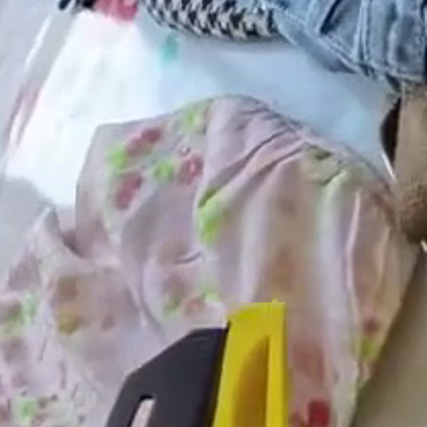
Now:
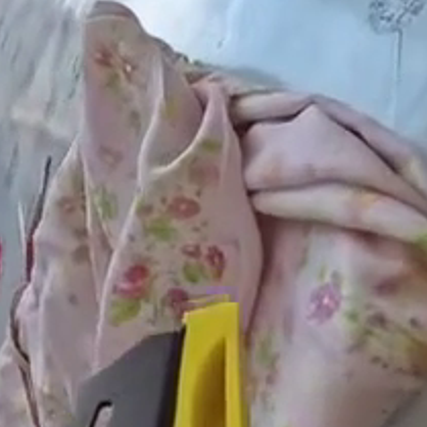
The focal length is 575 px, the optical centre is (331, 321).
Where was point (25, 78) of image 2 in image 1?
out of view
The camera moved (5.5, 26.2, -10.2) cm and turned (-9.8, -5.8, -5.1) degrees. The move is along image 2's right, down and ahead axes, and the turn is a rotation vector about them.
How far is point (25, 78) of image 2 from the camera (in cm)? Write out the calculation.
Same point in image 1: out of view, so can't triangulate
Depth ~ 80.9 cm
